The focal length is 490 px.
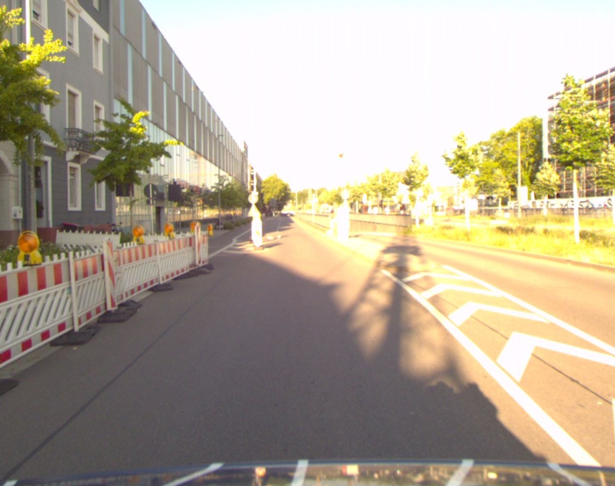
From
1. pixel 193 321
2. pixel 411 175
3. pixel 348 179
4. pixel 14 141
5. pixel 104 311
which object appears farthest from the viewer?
pixel 348 179

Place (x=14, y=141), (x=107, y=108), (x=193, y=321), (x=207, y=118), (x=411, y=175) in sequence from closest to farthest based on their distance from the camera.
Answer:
(x=193, y=321) < (x=14, y=141) < (x=107, y=108) < (x=411, y=175) < (x=207, y=118)

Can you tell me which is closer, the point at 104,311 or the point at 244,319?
the point at 104,311

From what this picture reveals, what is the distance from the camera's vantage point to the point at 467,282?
10850 millimetres

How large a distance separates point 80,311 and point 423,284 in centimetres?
703

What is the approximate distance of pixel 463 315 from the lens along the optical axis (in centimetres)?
768

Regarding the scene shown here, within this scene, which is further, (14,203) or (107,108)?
(107,108)

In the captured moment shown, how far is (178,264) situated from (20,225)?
10.5 m

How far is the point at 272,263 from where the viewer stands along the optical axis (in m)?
16.3

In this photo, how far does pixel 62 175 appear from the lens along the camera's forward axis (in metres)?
22.3

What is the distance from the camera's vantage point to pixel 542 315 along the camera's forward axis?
7429mm

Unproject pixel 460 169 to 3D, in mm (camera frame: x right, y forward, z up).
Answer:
(8268, 26203, 4000)

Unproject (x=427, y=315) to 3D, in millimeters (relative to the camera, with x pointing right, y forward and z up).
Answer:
(1880, 7727, -1117)

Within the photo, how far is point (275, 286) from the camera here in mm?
11097

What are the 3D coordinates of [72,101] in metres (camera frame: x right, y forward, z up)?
(-11.67, 23.80, 7.04)

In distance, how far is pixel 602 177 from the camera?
37956mm

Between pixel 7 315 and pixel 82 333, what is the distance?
1750 millimetres

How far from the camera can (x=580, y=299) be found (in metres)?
8.53

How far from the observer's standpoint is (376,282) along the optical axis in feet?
37.3

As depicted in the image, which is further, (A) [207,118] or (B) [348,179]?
(B) [348,179]

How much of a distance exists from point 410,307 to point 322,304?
1.57 metres

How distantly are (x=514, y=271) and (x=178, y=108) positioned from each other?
4154cm

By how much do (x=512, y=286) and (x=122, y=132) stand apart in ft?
52.7
